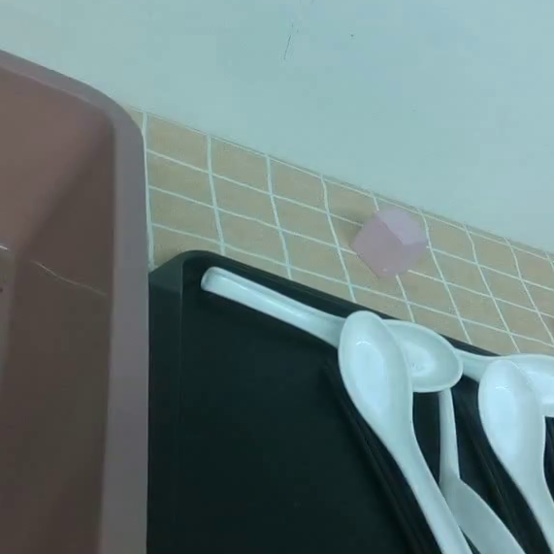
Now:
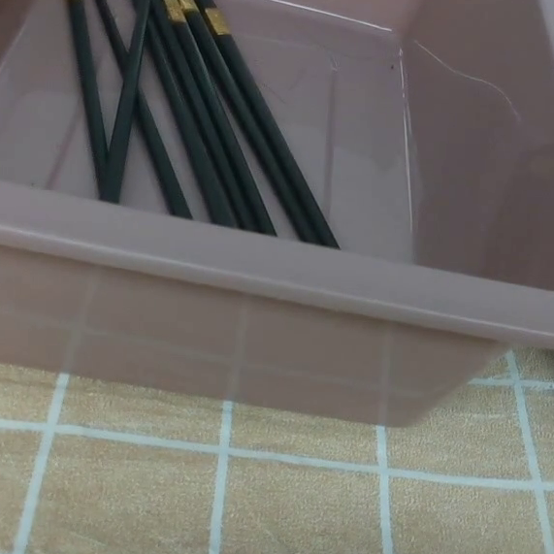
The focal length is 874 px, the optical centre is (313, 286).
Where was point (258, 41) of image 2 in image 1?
out of view
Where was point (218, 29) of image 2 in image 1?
out of view
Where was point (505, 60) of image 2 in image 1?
[79, 341]
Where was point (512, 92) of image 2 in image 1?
[77, 381]
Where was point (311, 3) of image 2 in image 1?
out of view
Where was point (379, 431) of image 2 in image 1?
out of view
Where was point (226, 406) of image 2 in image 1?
out of view
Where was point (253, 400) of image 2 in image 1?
out of view
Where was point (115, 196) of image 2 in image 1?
out of view
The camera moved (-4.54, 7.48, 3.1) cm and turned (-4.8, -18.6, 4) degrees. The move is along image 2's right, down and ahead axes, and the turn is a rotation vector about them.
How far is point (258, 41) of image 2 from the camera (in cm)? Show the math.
Same point in image 1: out of view, so can't triangulate
Estimated depth ≈ 40.2 cm
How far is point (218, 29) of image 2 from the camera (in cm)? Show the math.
Same point in image 1: out of view, so can't triangulate
Estimated depth ≈ 38.8 cm
